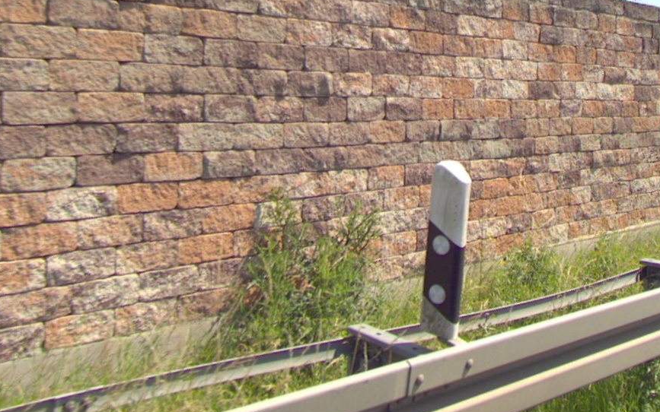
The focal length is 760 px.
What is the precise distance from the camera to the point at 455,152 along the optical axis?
558 cm

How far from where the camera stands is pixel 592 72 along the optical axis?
262 inches

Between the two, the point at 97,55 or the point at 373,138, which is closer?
the point at 97,55

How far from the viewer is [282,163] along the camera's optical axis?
4600mm

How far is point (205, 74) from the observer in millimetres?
4175

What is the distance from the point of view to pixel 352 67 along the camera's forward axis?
4815 mm

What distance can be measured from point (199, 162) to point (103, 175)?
545 mm

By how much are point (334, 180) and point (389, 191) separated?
510 millimetres

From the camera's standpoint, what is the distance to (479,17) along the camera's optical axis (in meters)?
5.58

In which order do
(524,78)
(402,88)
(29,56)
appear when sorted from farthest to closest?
(524,78)
(402,88)
(29,56)

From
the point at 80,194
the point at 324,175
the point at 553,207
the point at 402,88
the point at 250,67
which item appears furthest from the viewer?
the point at 553,207

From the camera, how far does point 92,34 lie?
376 cm

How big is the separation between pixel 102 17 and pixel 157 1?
30 centimetres

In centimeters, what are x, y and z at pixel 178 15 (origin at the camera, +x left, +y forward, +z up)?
(81, 402, 98)

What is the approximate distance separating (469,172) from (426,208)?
51 centimetres

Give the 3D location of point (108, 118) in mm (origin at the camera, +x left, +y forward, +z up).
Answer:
(1110, 3862, 433)

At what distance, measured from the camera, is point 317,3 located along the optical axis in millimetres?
4588

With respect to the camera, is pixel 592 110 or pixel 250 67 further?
pixel 592 110

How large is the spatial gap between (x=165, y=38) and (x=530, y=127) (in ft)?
10.8

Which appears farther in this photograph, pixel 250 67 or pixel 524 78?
pixel 524 78

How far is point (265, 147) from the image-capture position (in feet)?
14.7

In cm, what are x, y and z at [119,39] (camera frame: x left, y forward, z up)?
(107, 384, 82)

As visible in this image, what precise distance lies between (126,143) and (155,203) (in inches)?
13.8
